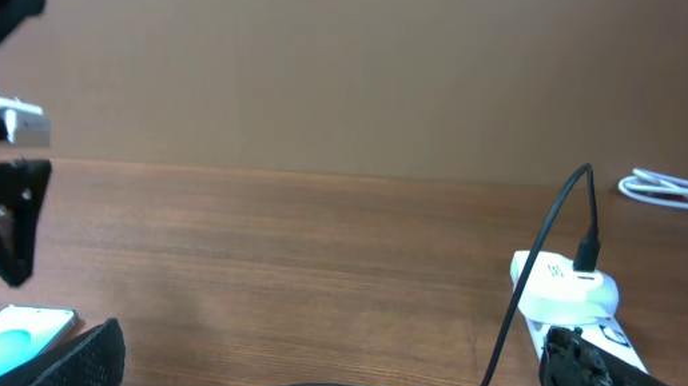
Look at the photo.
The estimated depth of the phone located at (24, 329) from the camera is 34 centimeters.
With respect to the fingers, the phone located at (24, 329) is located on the left.
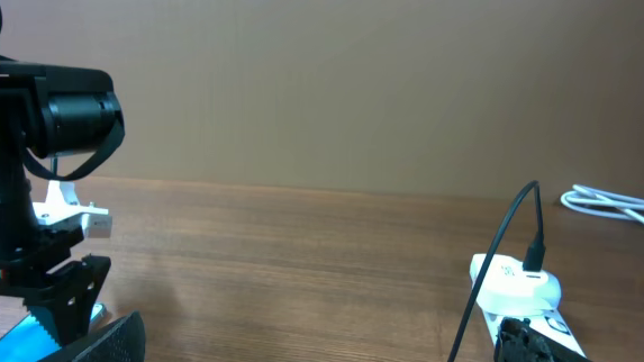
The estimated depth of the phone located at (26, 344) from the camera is 32 centimeters.
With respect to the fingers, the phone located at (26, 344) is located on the left.
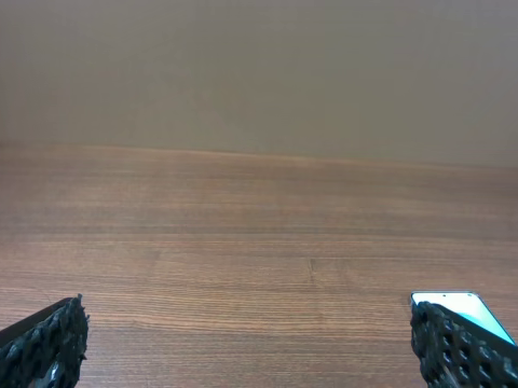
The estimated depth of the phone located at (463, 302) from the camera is 34 centimeters.
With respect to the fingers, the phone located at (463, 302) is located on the right.
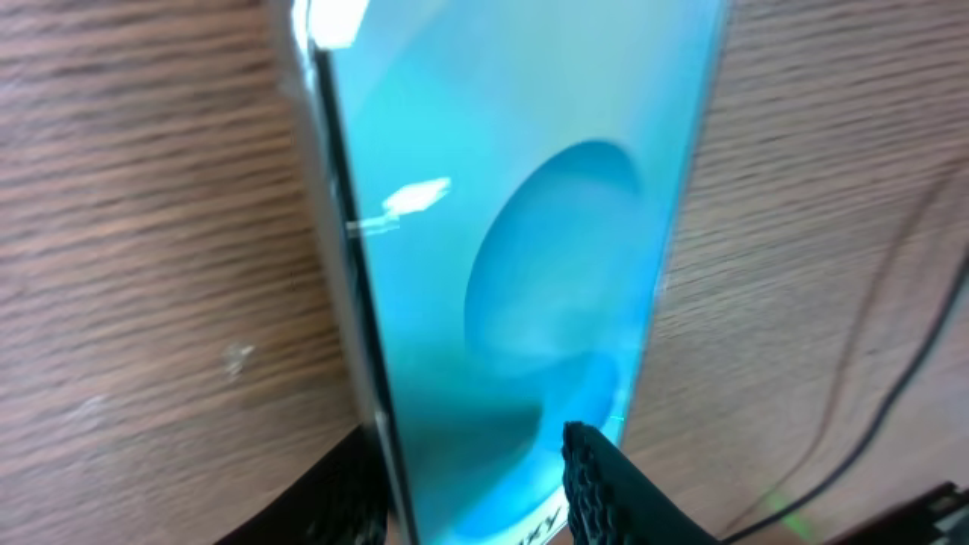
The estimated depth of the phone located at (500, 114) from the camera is 7 centimeters.
